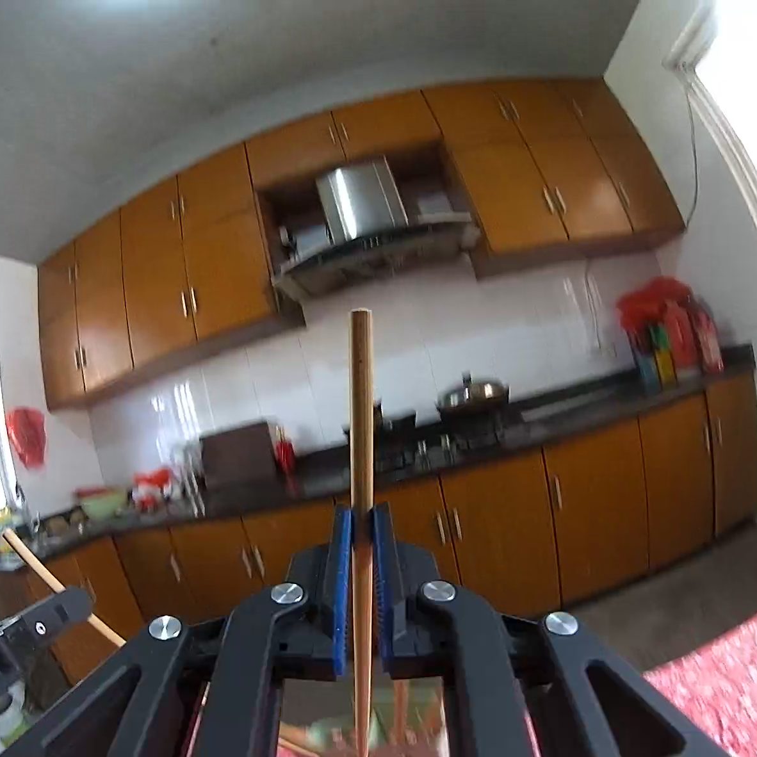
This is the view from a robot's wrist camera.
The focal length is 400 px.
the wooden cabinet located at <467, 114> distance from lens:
55.1 inches
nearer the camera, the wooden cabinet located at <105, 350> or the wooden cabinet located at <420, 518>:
the wooden cabinet located at <420, 518>
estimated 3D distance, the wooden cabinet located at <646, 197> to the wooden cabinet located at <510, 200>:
29.1 inches
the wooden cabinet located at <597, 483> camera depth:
48.2 inches
